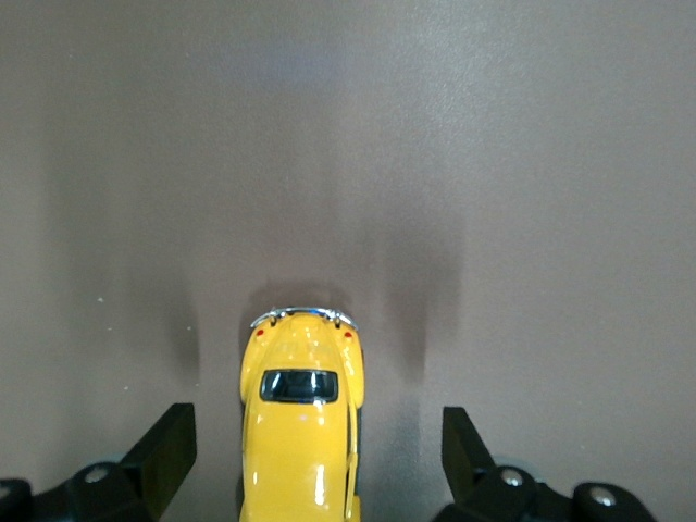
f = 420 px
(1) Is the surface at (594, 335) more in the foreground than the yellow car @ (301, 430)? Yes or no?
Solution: No.
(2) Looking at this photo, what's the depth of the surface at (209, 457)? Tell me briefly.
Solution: Roughly 176 millimetres from the viewpoint.
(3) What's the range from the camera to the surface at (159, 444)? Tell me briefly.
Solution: 123 millimetres or so.
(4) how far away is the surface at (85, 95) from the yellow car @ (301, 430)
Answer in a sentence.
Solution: I get 152 millimetres.
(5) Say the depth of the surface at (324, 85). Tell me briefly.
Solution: 166 millimetres, roughly.
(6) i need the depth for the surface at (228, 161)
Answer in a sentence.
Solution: It's roughly 167 millimetres from the lens.
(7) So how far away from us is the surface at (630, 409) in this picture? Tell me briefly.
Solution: Around 180 millimetres.
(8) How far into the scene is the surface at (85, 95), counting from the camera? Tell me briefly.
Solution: Around 163 millimetres.
